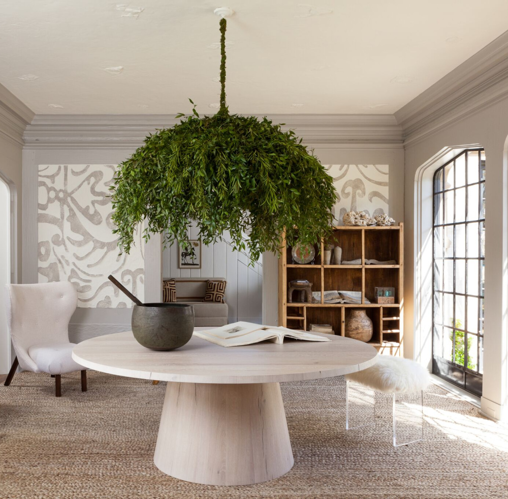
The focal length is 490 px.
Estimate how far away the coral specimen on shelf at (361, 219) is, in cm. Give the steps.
Edges: (342, 219), (375, 219)
Physical size ≈ 31.2 cm
Size in pixels = 375 − 342 = 33 px
Distance from the camera = focal length × physical size ÷ size in pixels = 490 × 31.2 ÷ 33 = 463.3 cm
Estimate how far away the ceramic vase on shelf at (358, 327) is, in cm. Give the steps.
Edges: (358, 309), (359, 340)
Physical size ≈ 29.9 cm
Size in pixels = √((359 − 358)² + (340 − 309)²) = 31 px
Distance from the camera = focal length × physical size ÷ size in pixels = 490 × 29.9 ÷ 31 = 472.6 cm
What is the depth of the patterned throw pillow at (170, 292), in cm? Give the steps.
Edges: (169, 279), (169, 302)
Physical size ≈ 35.5 cm
Size in pixels = 302 − 279 = 23 px
Distance from the camera = focal length × physical size ÷ size in pixels = 490 × 35.5 ÷ 23 = 756.3 cm
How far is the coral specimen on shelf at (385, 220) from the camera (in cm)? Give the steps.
Edges: (374, 220), (394, 220)
Physical size ≈ 19.0 cm
Size in pixels = 394 − 374 = 20 px
Distance from the camera = focal length × physical size ÷ size in pixels = 490 × 19.0 ÷ 20 = 465.5 cm
